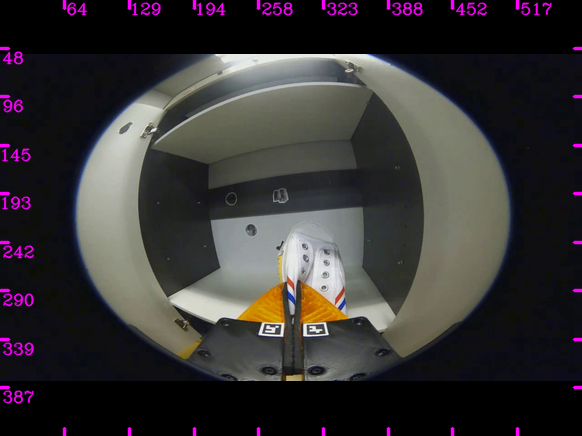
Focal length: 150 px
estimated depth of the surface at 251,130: 271 millimeters
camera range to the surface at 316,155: 366 millimeters
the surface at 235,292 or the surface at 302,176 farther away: The surface at 302,176
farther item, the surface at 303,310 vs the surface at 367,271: The surface at 367,271
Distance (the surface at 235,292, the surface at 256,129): 455 millimeters
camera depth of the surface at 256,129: 273 millimeters
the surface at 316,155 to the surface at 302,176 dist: 81 millimeters
